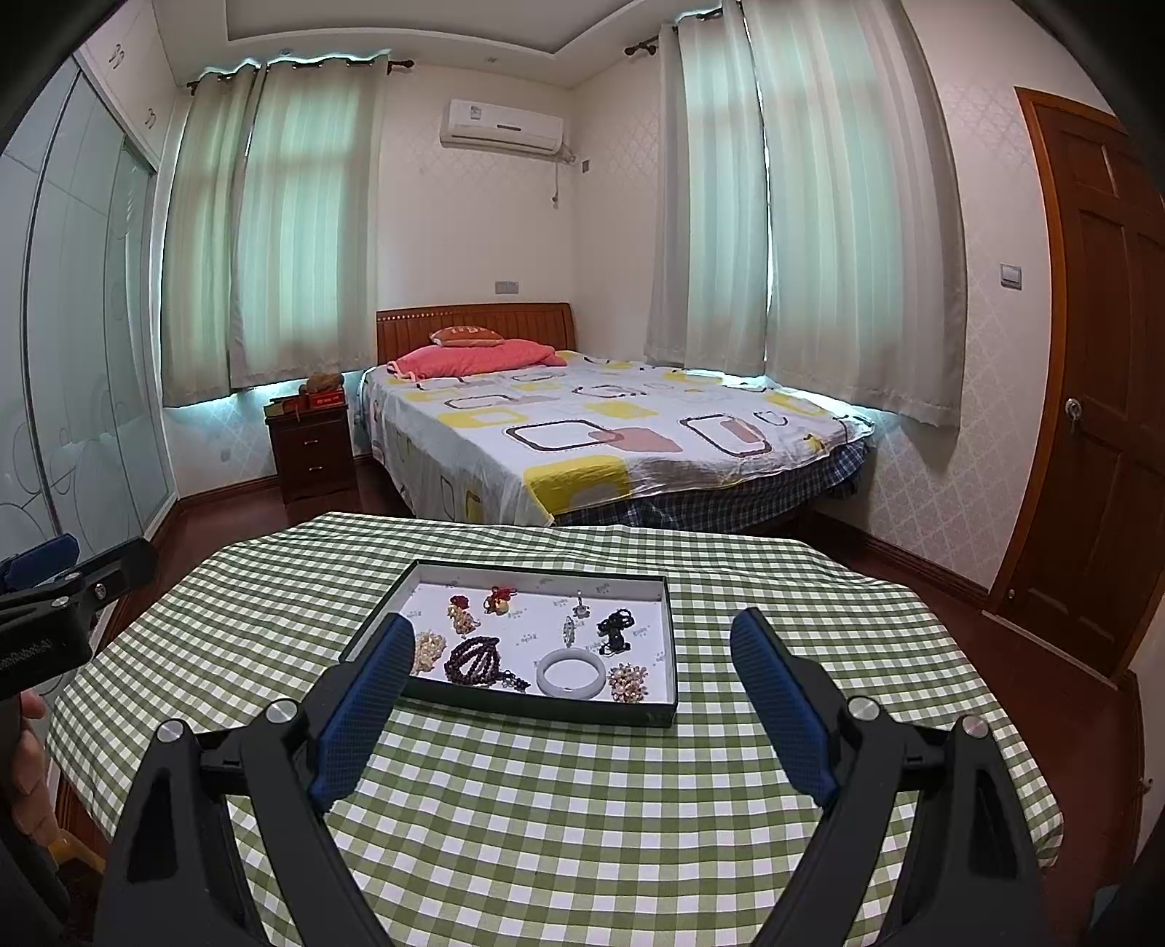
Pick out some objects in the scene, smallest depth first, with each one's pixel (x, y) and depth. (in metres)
bed: [460, 827], 0.267 m
dark bead bracelet: [475, 661], 0.433 m
black jewelry tray: [543, 599], 0.558 m
bed: [589, 441], 0.992 m
white air conditioner: [465, 124], 2.034 m
wooden nightstand: [312, 450], 2.084 m
red pillow: [431, 361], 2.231 m

